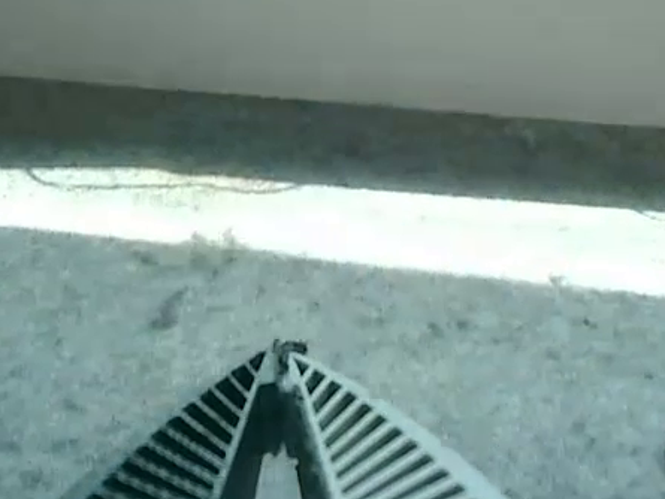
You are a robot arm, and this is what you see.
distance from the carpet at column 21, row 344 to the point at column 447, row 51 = 12.6 in
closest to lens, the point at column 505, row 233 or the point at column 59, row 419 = The point at column 59, row 419
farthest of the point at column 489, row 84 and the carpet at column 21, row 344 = The point at column 489, row 84
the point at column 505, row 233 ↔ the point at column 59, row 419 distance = 9.4 in
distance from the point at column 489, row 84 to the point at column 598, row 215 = 5.2 in
